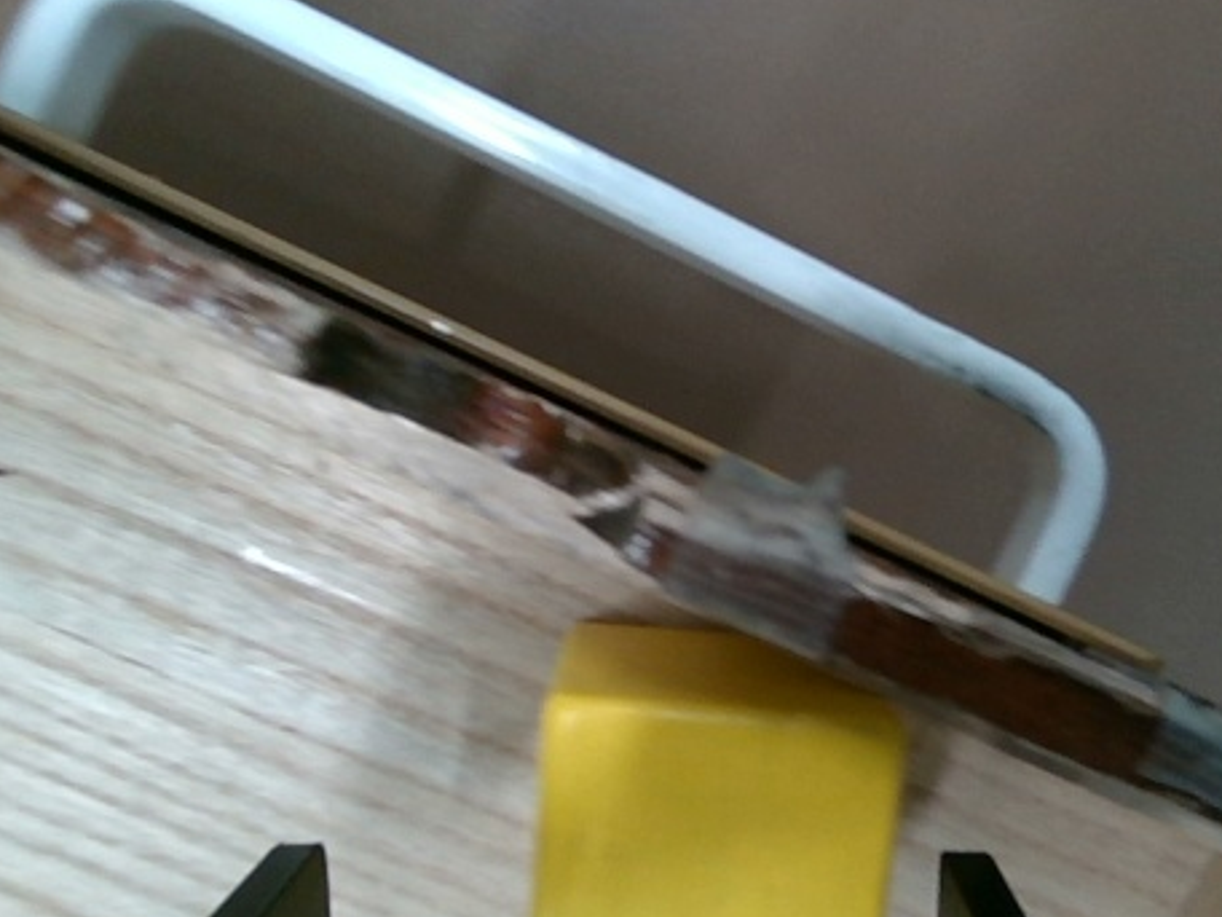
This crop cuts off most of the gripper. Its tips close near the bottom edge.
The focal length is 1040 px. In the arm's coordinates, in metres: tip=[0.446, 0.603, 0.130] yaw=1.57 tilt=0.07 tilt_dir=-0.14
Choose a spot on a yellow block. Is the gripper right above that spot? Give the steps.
Yellow block: pixel (711, 837)
Going straight down, the gripper lands at: (643, 877)
Offset right in the picture ~ 0.011 m
Offset up in the picture ~ 0.010 m
Picture right, in the arm's axes = (cos(yaw), sin(yaw)) = (cos(1.57), sin(1.57)) = (0.001, 1.000)
Picture up, in the arm's axes = (-sin(yaw), cos(yaw)) = (-1.000, 0.001)
Move = offset right * picture right + offset up * picture up = 0.011 * (0.001, 1.000) + 0.010 * (-1.000, 0.001) = (-0.010, 0.011) m
New position = tip + move = (0.446, 0.603) + (-0.010, 0.011) = (0.436, 0.614) m
Length of the move = sqrt((-0.010)**2 + 0.011**2) = 0.015 m
Lined up (within 0.02 m)? 0.015 < 0.02, so yes
